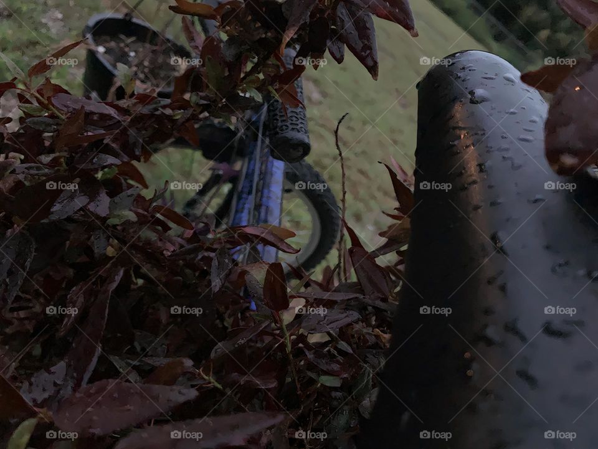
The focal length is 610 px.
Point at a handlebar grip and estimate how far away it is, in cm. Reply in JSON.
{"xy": [288, 124], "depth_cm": 52.9}
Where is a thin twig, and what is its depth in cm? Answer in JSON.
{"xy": [342, 203], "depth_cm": 48.6}
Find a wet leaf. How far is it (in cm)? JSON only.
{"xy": [203, 427], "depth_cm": 29.0}
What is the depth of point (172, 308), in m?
0.42
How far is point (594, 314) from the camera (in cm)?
28.0
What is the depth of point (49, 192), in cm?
36.0
